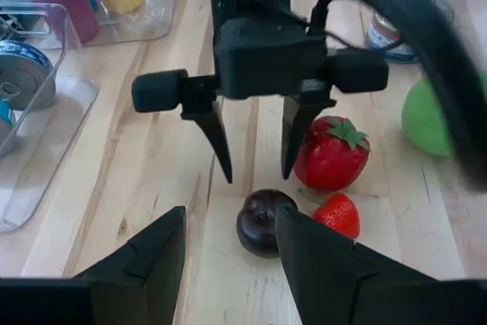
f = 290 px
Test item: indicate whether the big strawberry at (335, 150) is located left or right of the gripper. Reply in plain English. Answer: Right for the big strawberry at (335, 150).
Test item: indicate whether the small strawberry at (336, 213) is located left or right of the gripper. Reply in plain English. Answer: Right for the small strawberry at (336, 213).
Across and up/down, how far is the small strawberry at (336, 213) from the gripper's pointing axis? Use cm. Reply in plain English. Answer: Move 10.1 cm to the right and 6.8 cm down.
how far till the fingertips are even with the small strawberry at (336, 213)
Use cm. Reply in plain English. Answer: Close to 12.3 cm.
